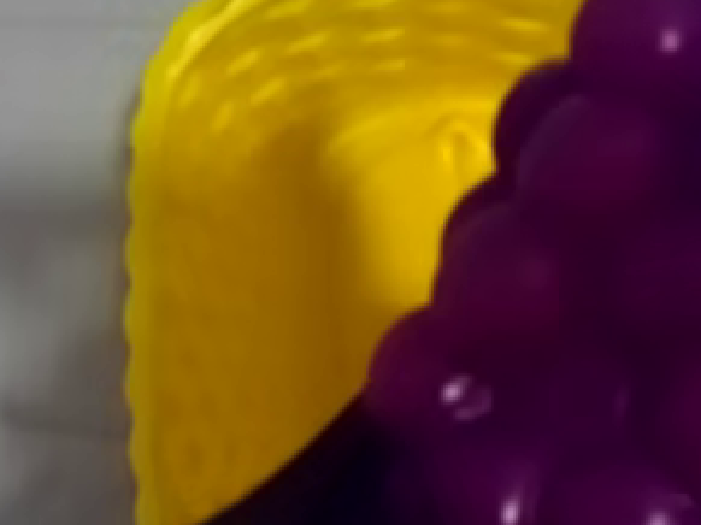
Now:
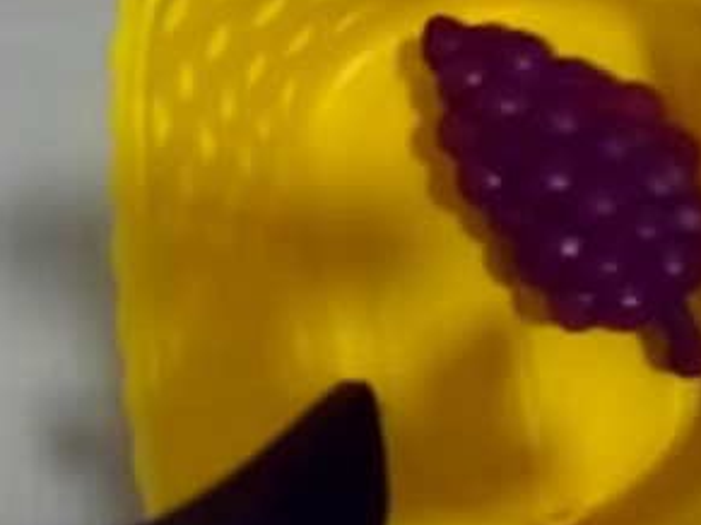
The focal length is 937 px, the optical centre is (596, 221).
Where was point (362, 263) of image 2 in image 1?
[332, 328]
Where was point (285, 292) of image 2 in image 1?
[261, 351]
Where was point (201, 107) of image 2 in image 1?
[202, 177]
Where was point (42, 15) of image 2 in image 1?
[39, 55]
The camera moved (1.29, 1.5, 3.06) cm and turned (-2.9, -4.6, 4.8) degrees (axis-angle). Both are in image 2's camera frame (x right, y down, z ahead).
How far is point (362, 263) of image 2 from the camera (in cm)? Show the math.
Same point in image 1: (332, 328)
Lens distortion: too large to triangulate
Depth ≈ 31.8 cm
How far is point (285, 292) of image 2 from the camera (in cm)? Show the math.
Same point in image 1: (261, 351)
Lens distortion: too large to triangulate
Depth ≈ 29.7 cm
